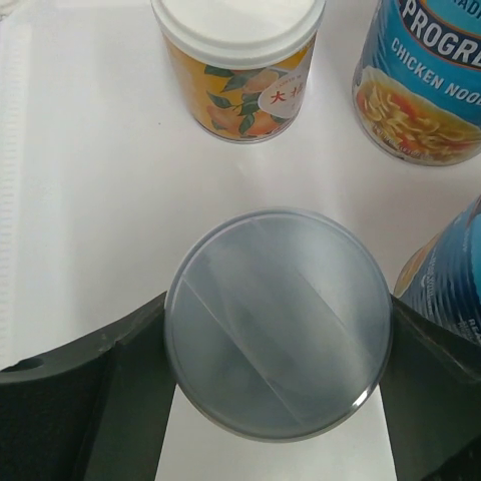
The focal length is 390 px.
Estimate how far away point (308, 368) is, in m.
0.111
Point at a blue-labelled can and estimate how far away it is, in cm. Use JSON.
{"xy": [450, 70], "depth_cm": 13.6}
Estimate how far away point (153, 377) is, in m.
0.109
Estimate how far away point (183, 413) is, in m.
0.171
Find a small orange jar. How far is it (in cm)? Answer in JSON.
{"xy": [238, 52], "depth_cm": 14.0}
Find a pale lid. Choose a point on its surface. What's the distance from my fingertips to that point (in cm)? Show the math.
Where the fingertips would meet: at (274, 294), depth ≈ 14.9 cm
Pale lid: at (227, 34), depth ≈ 13.8 cm
Ahead = object depth - fingertip depth = 13.8 - 14.9 = -1.1 cm
Right of the fingertips ≈ -1.6 cm
Down from the fingertips ≈ -9.4 cm
Total distance = √(ahead² + right² + down²) = √((-1.1)² + (-1.6)² + (-9.4)²) = 9.6 cm
